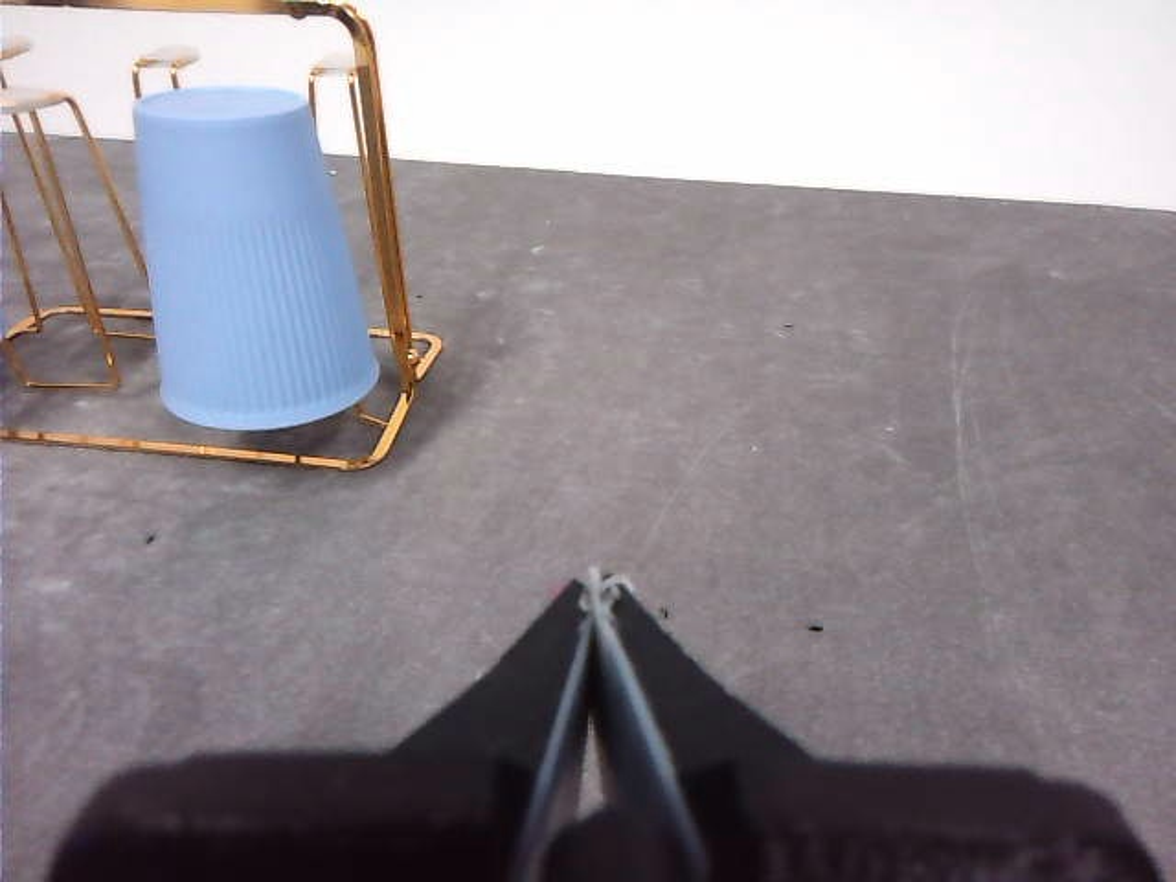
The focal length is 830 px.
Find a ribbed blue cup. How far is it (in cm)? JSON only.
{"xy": [263, 344], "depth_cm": 29.5}
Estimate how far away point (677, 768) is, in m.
0.076
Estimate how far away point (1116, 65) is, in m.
0.638
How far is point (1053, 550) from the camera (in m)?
0.328
